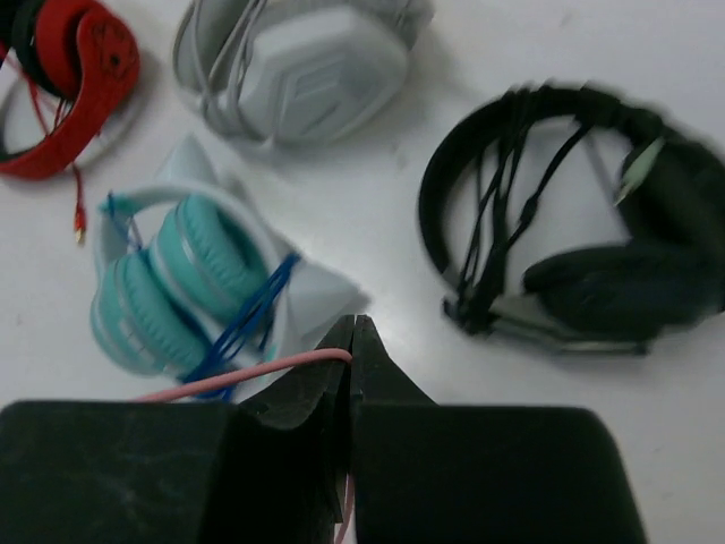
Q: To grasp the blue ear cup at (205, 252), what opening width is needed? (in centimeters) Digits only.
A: 4.9
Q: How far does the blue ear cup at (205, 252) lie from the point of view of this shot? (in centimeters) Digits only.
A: 26.0
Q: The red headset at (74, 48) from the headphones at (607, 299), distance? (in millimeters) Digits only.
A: 416
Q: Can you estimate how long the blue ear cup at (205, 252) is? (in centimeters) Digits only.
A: 7.1
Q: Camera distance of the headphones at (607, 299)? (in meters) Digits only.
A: 0.215
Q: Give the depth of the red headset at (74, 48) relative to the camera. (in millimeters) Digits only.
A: 344
